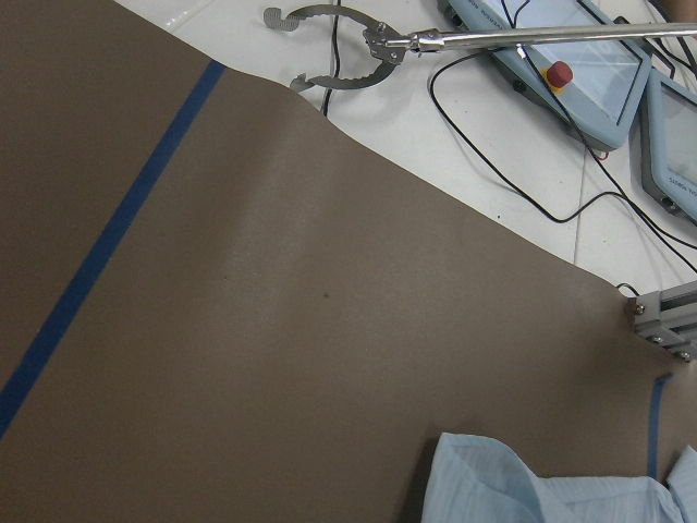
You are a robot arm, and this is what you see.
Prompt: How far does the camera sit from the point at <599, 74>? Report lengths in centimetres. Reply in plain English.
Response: From where the picture was taken, the point at <599, 74> is about 65.7 cm away.

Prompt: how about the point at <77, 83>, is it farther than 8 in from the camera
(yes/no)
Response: yes

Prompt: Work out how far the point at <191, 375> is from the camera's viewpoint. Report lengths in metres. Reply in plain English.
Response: Seen from the camera, the point at <191, 375> lies at a depth of 0.258 m.

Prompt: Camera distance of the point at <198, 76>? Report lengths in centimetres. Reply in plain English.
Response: The range from the camera to the point at <198, 76> is 31.9 cm.

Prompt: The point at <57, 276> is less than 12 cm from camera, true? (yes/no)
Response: no

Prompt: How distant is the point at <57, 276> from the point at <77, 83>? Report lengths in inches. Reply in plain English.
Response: The direct distance between the point at <77, 83> and the point at <57, 276> works out to 4.5 in.

